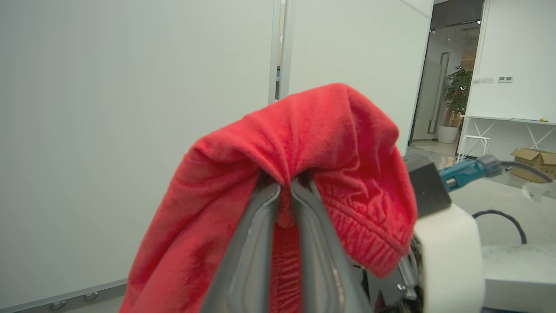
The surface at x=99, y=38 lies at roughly 508 millimeters from the camera.
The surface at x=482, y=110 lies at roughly 3200 millimeters from the camera.
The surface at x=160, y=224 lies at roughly 93 millimeters from the camera.
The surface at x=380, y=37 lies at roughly 1033 millimeters from the camera.
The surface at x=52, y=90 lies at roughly 483 millimeters from the camera.
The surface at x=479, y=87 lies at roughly 3201 millimeters from the camera.
